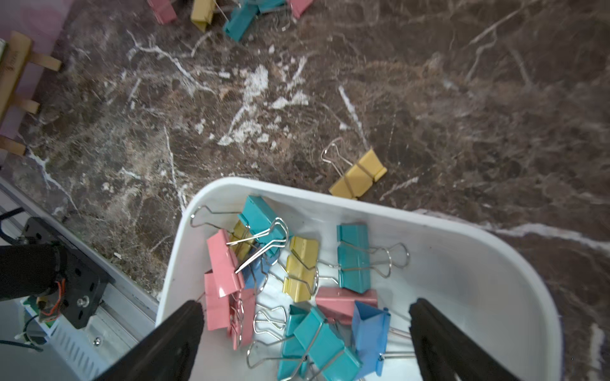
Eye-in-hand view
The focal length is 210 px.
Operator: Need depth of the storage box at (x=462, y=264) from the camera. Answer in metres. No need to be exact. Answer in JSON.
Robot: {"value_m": 0.16}
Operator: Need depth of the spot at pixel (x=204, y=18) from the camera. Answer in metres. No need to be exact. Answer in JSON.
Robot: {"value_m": 0.28}
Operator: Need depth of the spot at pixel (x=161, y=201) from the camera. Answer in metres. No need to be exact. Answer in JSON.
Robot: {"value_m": 0.28}
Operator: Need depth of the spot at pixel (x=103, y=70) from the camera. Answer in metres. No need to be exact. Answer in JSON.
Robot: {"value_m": 0.35}
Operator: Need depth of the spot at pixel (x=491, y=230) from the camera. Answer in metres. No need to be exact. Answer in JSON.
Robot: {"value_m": 0.17}
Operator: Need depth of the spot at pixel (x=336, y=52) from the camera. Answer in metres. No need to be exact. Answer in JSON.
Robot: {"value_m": 0.23}
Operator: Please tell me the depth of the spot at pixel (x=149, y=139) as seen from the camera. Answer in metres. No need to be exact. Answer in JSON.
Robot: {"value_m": 0.30}
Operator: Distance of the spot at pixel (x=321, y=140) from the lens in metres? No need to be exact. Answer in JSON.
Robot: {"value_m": 0.22}
